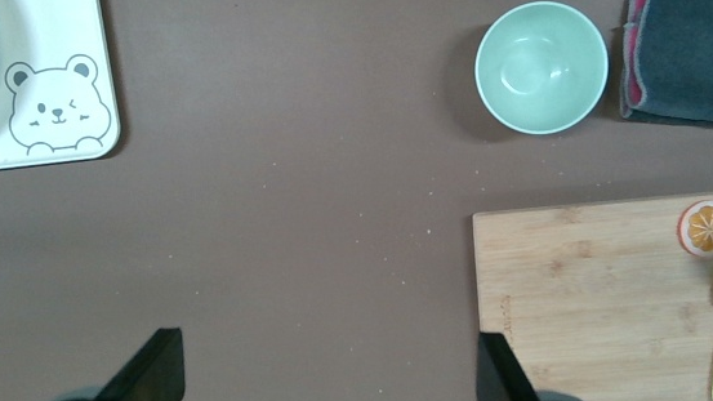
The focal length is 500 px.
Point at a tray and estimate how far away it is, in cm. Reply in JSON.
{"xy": [50, 111], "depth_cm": 53.7}
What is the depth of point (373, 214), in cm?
53.5
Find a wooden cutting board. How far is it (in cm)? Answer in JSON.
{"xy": [604, 308], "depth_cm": 51.8}
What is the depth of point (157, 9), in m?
0.52
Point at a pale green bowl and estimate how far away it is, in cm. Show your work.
Location: (540, 72)
Edges: (541, 1), (541, 133)
Apparent size = 133 - 1 = 132 px
Real size ≈ 12.1 cm
Depth = focal length * real size / apparent size = 500 * 12.1 / 132 = 45.8 cm
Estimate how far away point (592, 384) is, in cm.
52.8
